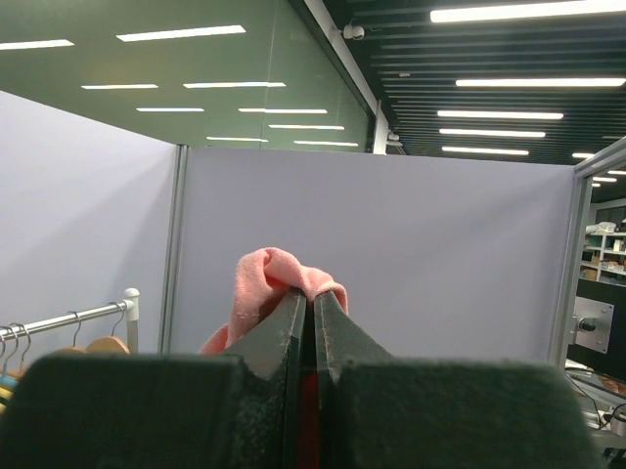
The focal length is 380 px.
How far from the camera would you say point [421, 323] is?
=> About 0.93 meters.
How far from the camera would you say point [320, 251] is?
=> About 1.01 meters.
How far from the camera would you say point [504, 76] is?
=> About 3.40 meters.
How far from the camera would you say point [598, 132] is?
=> About 4.09 meters.
